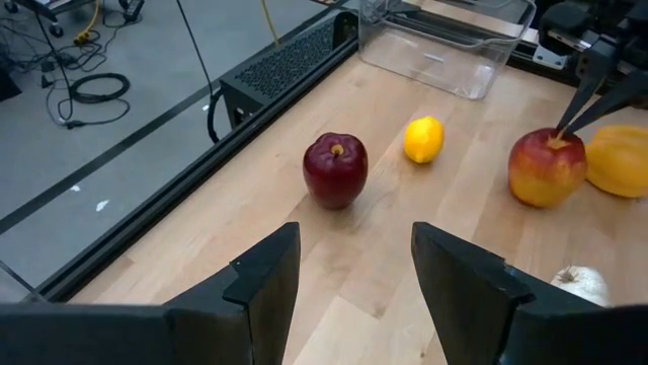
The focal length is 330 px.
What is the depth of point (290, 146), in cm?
44.5
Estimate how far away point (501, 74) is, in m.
0.579
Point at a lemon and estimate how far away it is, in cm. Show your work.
Location: (423, 132)
Opposite edges: (423, 118), (423, 162)
Size in pixels = 162 − 118 = 44 px
True size ≈ 5.8 cm
Distance from the camera = focal length × true size ÷ size in pixels = 330 × 5.8 ÷ 44 = 43.5 cm
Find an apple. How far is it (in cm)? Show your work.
Location: (336, 165)
Opposite edges: (335, 133), (335, 208)
Size in pixels = 208 − 133 = 75 px
True size ≈ 8.0 cm
Distance from the camera = focal length × true size ÷ size in pixels = 330 × 8.0 ÷ 75 = 35.2 cm
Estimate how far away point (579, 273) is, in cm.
30.1
